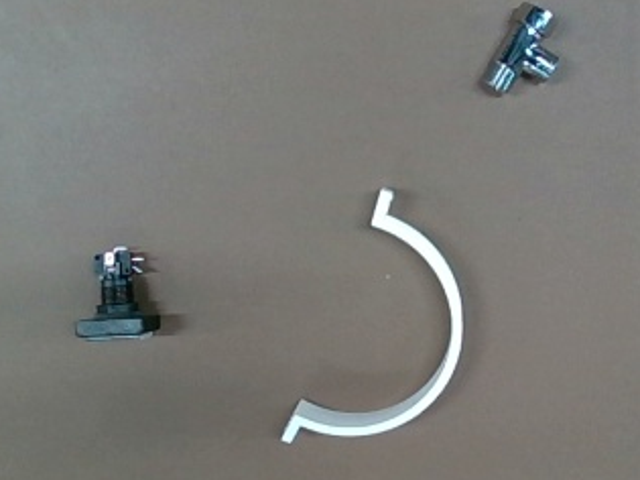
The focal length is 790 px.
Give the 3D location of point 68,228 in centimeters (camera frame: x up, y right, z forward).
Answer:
(0.8, -18.2, 58.4)

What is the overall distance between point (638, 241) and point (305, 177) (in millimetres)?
233

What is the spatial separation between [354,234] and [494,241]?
0.097 meters

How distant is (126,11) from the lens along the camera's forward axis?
55.4 cm

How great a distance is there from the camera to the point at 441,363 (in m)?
0.556

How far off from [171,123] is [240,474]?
0.263m

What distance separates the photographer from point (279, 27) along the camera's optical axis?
21.21 inches

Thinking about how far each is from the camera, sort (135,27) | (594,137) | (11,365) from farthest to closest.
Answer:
(11,365)
(135,27)
(594,137)

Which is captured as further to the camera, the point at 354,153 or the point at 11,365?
the point at 11,365

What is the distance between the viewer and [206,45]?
1.799 feet

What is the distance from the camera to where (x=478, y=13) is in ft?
1.696

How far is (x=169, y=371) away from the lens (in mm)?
589

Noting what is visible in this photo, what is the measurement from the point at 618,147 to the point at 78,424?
17.39 inches

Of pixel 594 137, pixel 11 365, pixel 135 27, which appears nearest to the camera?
pixel 594 137

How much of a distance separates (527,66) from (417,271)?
157 millimetres

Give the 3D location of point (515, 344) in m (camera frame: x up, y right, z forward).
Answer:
(-0.074, 0.138, 0.547)

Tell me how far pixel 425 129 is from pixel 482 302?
12.6 cm

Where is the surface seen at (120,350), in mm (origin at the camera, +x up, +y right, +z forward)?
(-82, -146, 593)

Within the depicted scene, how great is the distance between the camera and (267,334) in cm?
57.3

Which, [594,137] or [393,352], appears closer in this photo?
[594,137]

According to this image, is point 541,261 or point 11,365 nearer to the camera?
point 541,261

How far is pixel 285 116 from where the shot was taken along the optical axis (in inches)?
21.56

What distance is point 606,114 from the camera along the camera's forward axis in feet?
1.687
